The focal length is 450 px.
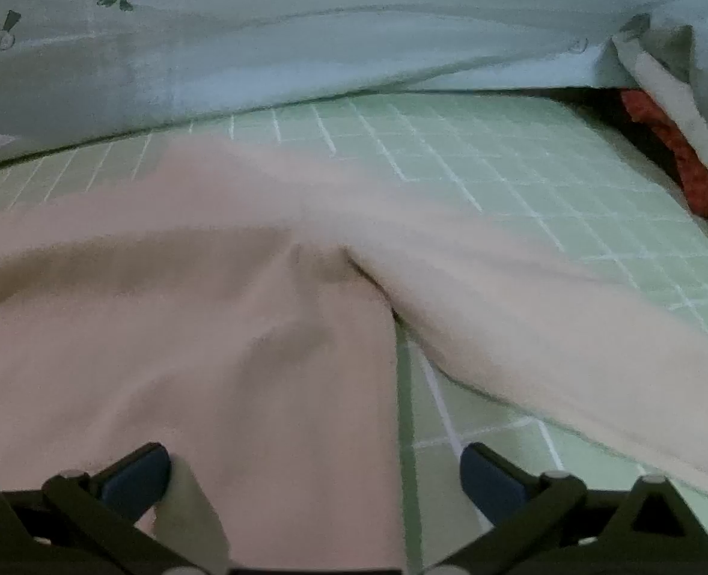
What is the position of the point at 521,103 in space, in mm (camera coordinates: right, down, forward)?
(195, -216, 464)

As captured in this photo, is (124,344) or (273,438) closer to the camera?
(273,438)

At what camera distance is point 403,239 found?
0.24 m

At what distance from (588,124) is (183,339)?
0.49m

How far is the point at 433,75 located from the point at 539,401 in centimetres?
36.5

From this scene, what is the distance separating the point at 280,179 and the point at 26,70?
10.32 inches

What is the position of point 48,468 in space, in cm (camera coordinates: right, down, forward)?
(-11.3, 6.5, 12.8)

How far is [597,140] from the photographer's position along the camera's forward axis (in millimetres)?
411

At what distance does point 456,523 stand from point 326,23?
37.5cm

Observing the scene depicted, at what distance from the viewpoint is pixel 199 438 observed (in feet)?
0.47

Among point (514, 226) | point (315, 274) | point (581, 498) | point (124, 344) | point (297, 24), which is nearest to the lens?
point (581, 498)

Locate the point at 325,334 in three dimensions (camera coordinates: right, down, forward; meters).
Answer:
(-0.012, 0.020, 0.189)

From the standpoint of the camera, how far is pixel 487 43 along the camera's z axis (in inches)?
15.59

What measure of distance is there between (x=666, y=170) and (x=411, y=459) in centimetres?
43.0

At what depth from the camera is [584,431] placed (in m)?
0.16

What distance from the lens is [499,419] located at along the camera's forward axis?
0.16 metres

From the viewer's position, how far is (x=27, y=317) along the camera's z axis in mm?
185

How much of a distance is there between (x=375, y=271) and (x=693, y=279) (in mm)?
231

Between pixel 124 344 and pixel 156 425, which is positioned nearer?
pixel 156 425

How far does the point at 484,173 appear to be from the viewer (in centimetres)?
31.7

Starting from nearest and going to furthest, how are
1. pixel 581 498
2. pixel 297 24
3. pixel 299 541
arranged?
pixel 581 498 → pixel 299 541 → pixel 297 24

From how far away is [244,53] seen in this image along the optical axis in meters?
0.34

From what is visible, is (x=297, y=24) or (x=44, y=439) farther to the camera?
(x=297, y=24)
